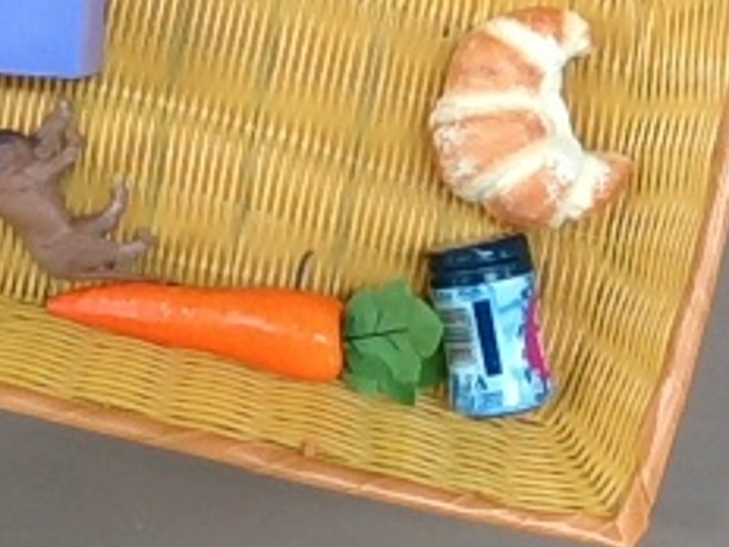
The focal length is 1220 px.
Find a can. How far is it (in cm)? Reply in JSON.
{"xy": [488, 325], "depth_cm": 53.9}
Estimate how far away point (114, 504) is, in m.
0.60
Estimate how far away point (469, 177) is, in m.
0.54
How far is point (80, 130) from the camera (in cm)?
57.3
